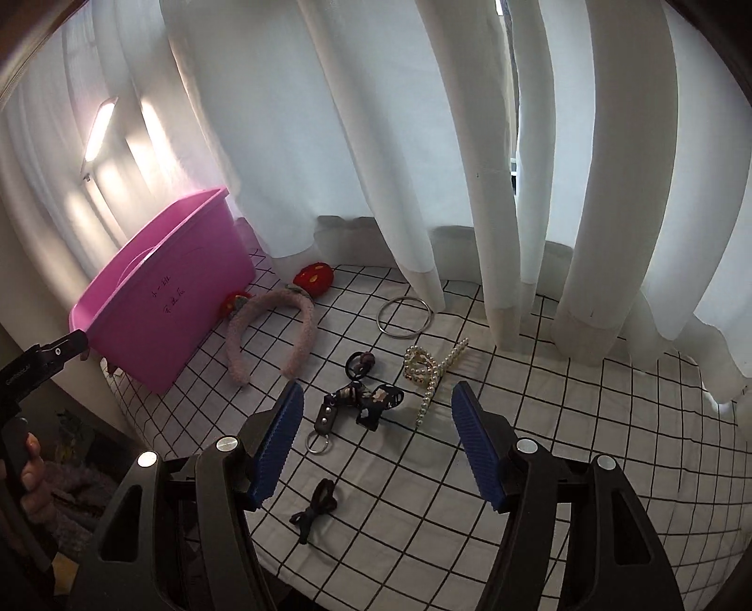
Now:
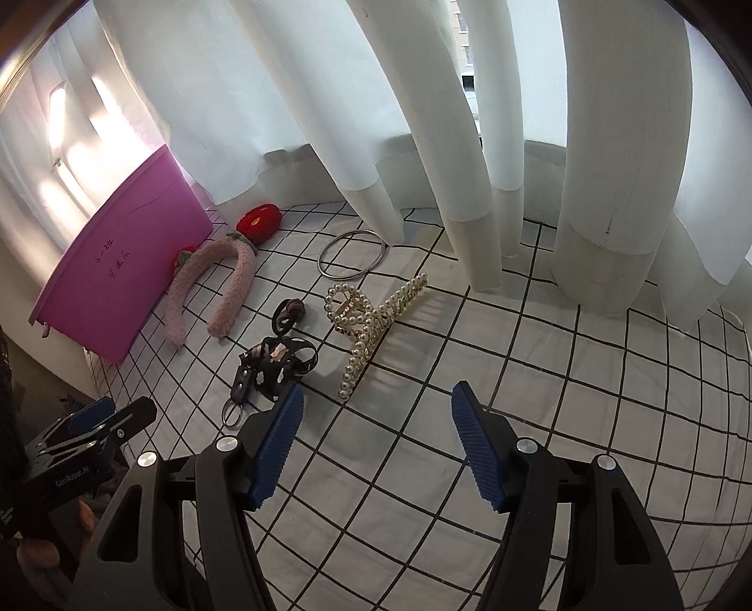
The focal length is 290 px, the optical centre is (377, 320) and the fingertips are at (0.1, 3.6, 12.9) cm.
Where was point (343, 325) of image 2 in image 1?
[412, 374]
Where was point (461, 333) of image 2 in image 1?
[492, 379]
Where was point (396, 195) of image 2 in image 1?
[437, 269]
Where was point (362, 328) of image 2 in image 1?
[430, 377]
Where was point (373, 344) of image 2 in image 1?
[435, 388]
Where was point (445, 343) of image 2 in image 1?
[482, 386]
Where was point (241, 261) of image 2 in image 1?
[309, 315]
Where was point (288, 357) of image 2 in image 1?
[388, 399]
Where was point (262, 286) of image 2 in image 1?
[326, 338]
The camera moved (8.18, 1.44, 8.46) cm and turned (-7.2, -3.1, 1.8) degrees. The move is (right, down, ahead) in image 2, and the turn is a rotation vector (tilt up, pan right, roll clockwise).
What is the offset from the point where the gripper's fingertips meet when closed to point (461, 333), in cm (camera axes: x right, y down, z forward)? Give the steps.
Match in image 1: (492, 379)
Lens distortion: too large to triangulate
Depth by eye ~ 20.9 cm
Right of the camera ~ 6.2 cm
Down from the camera ~ 1.0 cm
From the fingertips = (right, down, depth) - fingertips = (6.2, 1.0, 20.9) - (0.1, 3.6, 12.9) = (6.1, -2.6, 8.0) cm
Is that point where the fingertips would close? no
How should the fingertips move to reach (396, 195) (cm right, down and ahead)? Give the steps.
Match in image 1: (437, 269)
Lens distortion: small
Without the rotation = (437, 269) rotated by (7.2, 3.1, -1.8) degrees = (453, 227)
Parallax in x = 453 - 396 = 57 px
Pixels from centre = 453 - 377 = 76 px
Depth = (focal length * move right - pixels from centre * move ahead) / parallax = (290 * 8.18 - 76 * 8.46) / 57 = (2372.2 - 642.96) / 57 = 1729.24 / 57 = 30.3 cm
Right of the camera ~ 2.2 cm
Down from the camera ~ -14.0 cm
From the fingertips = (right, down, depth) - fingertips = (2.2, -14.0, 30.3) - (0.1, 3.6, 12.9) = (2.1, -17.6, 17.4) cm
Is that point where the fingertips would close? no
